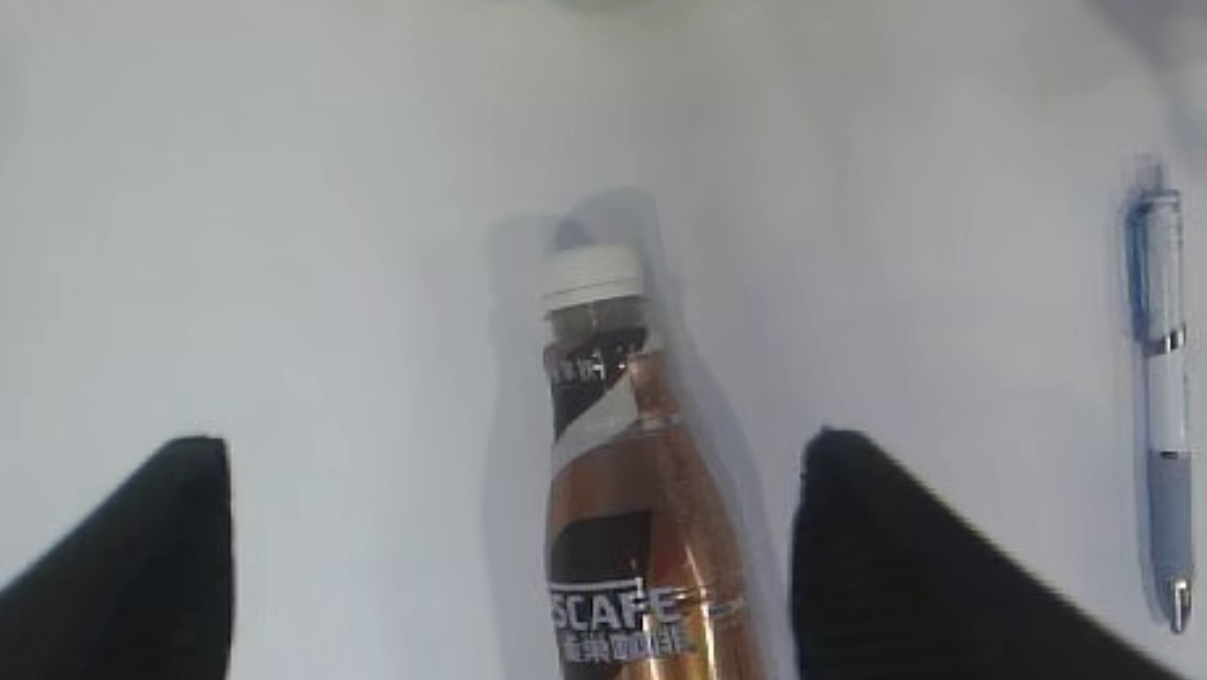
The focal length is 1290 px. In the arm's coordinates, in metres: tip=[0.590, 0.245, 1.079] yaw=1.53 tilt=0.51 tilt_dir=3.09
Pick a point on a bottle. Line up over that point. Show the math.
Bottle: pixel (654, 623)
Where the gripper would land: (489, 418)
Gap right in the picture ≈ 0.046 m
Gap up in the picture ≈ -0.053 m
Picture right, in the arm's axes = (cos(yaw), sin(yaw)) = (cos(1.53), sin(1.53)) = (0.041, 0.999)
Picture up, in the arm's axes = (-sin(yaw), cos(yaw)) = (-0.999, 0.041)
Move = gap right × picture right + gap up × picture up = 0.046 × (0.041, 0.999) + (-0.053) × (-0.999, 0.041) = (0.055, 0.044) m
New position = tip + move = (0.590, 0.245) + (0.055, 0.044) = (0.645, 0.289) m
Length of the move = √(0.055² + 0.044²) = 0.070 m
Lined up before the move (within 0.02 m)? 0.070 ≥ 0.02, so no
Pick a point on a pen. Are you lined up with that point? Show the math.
Pen: pixel (1155, 221)
Where the gripper would land: (489, 418)
Gap right in the picture ≈ 0.214 m
Gap up in the picture ≈ 0.066 m
Picture right, in the arm's axes = (cos(yaw), sin(yaw)) = (cos(1.53), sin(1.53)) = (0.041, 0.999)
Picture up, in the arm's axes = (-sin(yaw), cos(yaw)) = (-0.999, 0.041)
Move = gap right × picture right + gap up × picture up = 0.214 × (0.041, 0.999) + 0.066 × (-0.999, 0.041) = (-0.057, 0.216) m
New position = tip + move = (0.590, 0.245) + (-0.057, 0.216) = (0.533, 0.461) m
Length of the move = √((-0.057)² + 0.216²) = 0.223 m
Lined up (within 0.02 m)? 0.223 ≥ 0.02, so no
